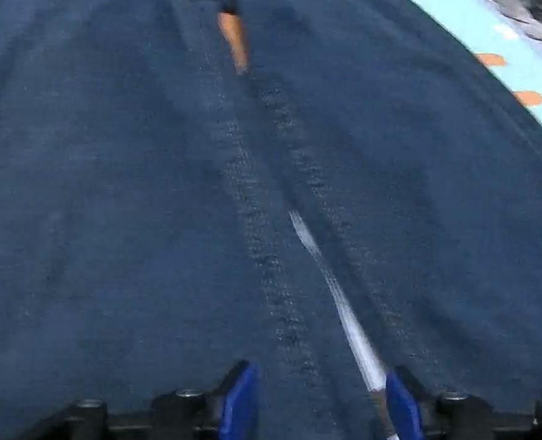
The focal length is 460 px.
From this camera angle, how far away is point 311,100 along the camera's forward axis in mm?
298

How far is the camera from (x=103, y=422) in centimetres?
8.6

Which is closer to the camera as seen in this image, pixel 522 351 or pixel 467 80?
pixel 522 351

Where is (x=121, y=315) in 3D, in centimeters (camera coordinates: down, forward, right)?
(4.2, 20.1, -6.8)

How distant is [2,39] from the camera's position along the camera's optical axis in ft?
0.998

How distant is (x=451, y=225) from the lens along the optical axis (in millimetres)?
264

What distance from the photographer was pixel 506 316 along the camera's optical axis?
0.771 ft

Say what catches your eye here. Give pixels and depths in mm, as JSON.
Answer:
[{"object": "jeans", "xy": [105, 194], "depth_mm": 237}]

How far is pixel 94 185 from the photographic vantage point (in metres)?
0.240

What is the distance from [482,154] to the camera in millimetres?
314

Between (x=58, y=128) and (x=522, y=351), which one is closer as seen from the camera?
(x=522, y=351)

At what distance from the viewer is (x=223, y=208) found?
237 millimetres

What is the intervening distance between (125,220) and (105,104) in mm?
88

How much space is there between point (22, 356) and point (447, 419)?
180 mm

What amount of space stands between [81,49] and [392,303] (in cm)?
26.7

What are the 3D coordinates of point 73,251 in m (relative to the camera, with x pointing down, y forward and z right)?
(0.014, 0.217, -0.098)

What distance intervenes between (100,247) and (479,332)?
20.0 cm
